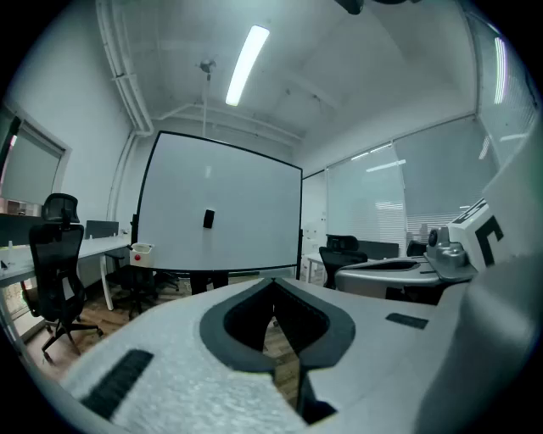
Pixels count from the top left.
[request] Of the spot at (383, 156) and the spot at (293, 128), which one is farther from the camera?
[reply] spot at (293, 128)
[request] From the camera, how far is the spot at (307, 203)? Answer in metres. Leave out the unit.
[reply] 2.96
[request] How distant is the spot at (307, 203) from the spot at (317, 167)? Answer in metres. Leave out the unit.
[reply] 0.85
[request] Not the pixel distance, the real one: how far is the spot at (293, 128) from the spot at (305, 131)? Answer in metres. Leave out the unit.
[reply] 0.34
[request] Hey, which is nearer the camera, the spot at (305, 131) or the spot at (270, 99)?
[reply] spot at (270, 99)
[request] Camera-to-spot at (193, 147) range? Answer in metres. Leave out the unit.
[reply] 0.71
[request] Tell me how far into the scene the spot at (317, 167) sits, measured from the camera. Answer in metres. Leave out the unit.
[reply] 2.66
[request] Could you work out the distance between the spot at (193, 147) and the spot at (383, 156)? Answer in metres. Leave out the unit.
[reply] 2.32
